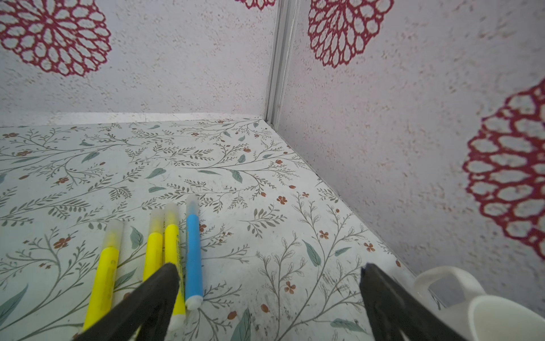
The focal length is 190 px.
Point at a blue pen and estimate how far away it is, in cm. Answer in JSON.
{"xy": [194, 271], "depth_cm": 19.1}
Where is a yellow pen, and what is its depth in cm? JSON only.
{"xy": [99, 308], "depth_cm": 15.5}
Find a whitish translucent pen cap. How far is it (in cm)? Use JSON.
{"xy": [114, 228], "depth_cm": 21.7}
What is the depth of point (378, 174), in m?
0.331
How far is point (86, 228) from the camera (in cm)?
22.2
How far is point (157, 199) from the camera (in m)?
0.272
